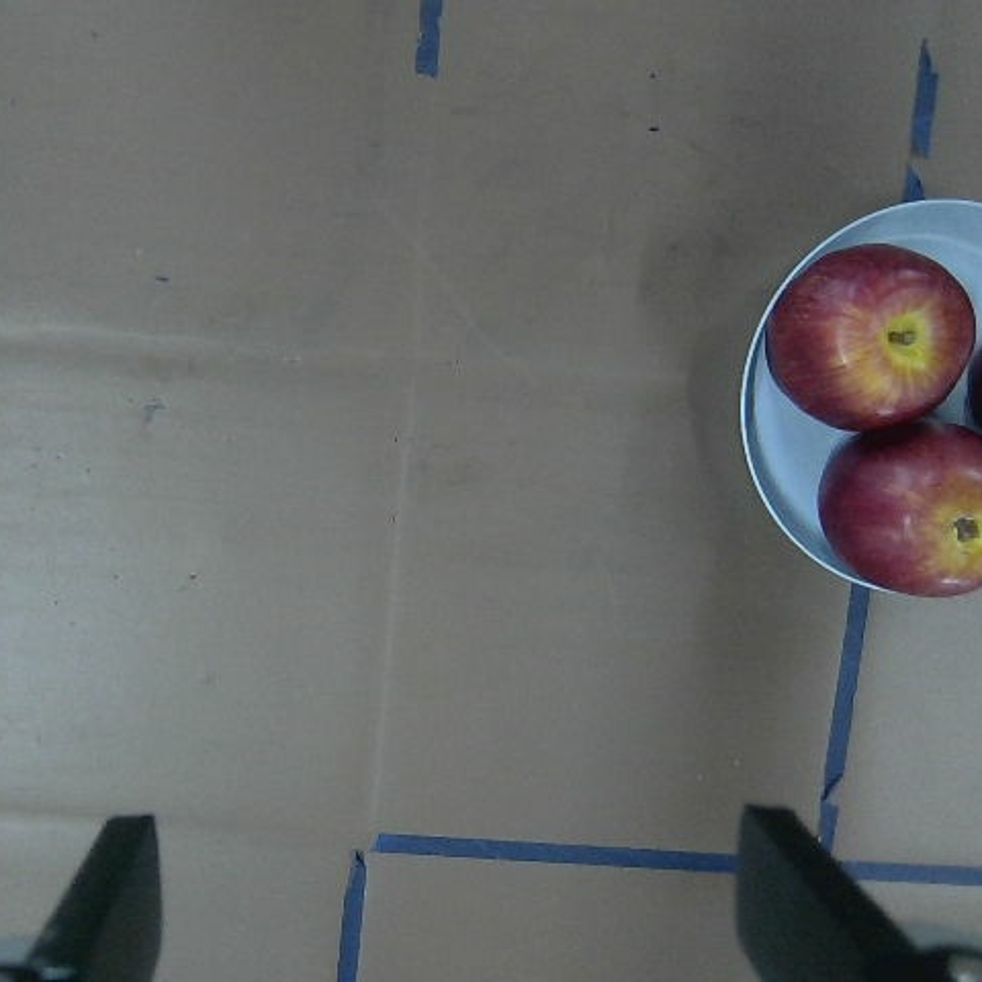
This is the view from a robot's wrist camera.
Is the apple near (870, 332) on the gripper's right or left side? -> right
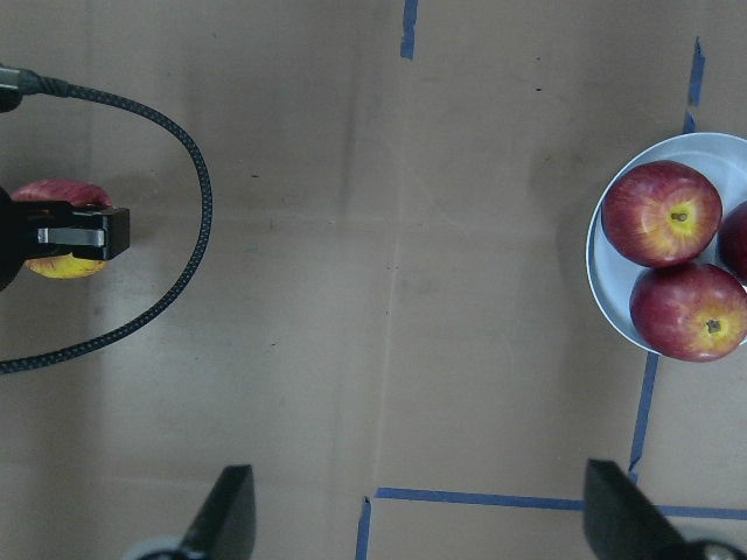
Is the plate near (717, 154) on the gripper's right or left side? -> right
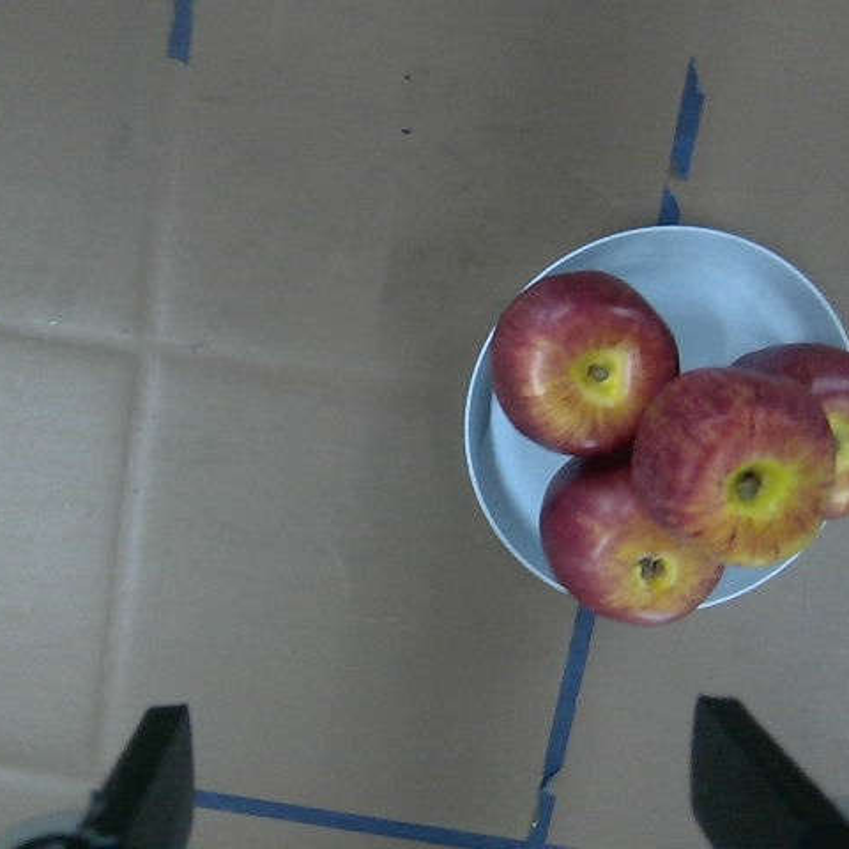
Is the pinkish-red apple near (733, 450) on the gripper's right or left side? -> right
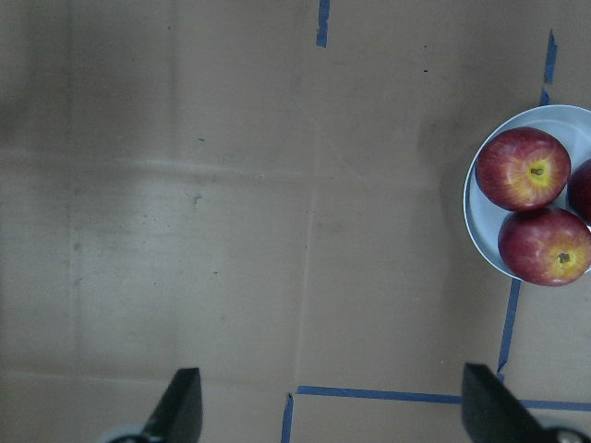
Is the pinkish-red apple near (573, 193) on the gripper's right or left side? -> right
